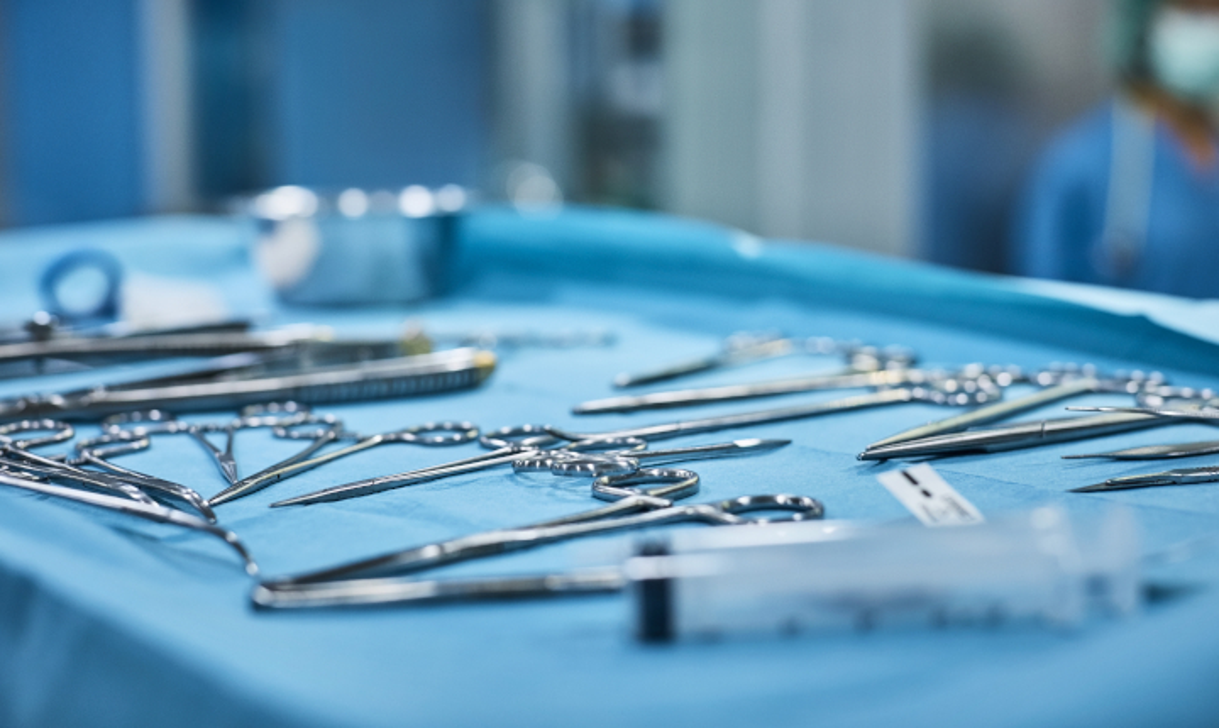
Physically, the ring handle of forceps @ column 586, row 457 is about four centimetres in length.
The camera is separated from the ring handle of forceps @ column 586, row 457 by fifty-five centimetres.
